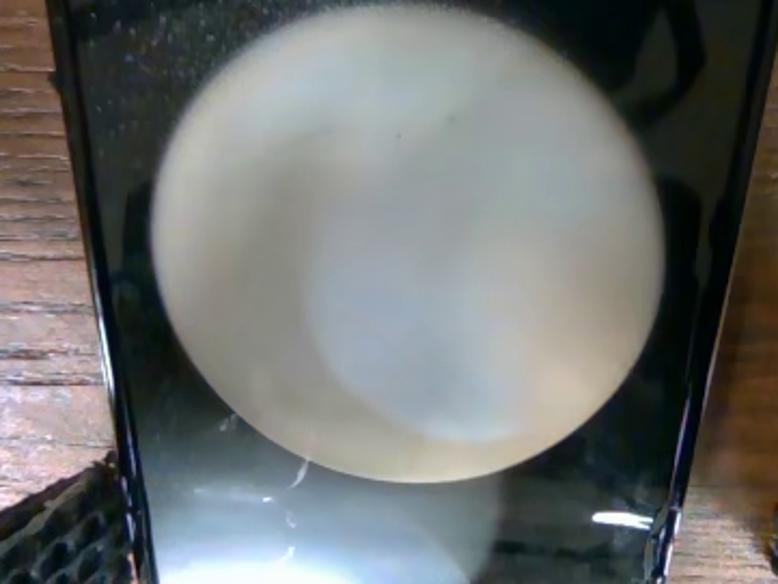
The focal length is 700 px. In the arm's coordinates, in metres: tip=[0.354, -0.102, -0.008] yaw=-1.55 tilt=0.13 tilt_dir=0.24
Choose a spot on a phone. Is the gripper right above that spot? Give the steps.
Phone: at (304, 559)
Where the gripper would land: (464, 504)
Error right in the picture ≈ -0.023 m
Error up in the picture ≈ -0.012 m
Picture right, in the arm's axes = (cos(yaw), sin(yaw)) = (cos(-1.55), sin(-1.55)) = (0.021, -1.000)
Picture up, in the arm's axes = (-sin(yaw), cos(yaw)) = (1.000, 0.021)
Move = error right × picture right + error up × picture up = -0.023 × (0.021, -1.000) + (-0.012) × (1.000, 0.021) = (-0.012, 0.023) m
Target = tip + move = (0.354, -0.102) + (-0.012, 0.023) = (0.342, -0.079) m
Distance to move = √((-0.012)² + 0.023²) = 0.026 m
Lined up (within 0.02 m)? 0.026 ≥ 0.02, so no
